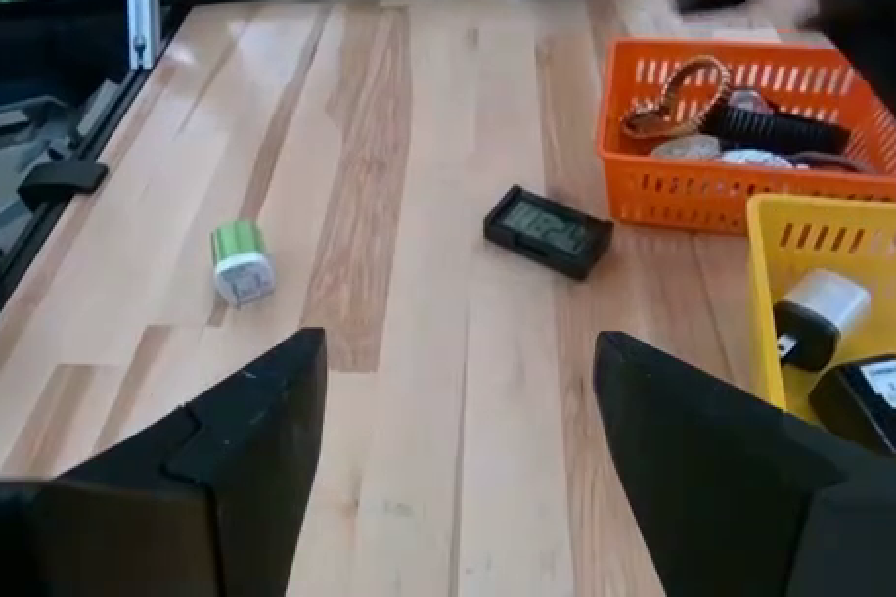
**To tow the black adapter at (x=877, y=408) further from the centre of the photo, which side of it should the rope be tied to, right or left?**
right

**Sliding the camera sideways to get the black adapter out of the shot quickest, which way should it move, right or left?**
left

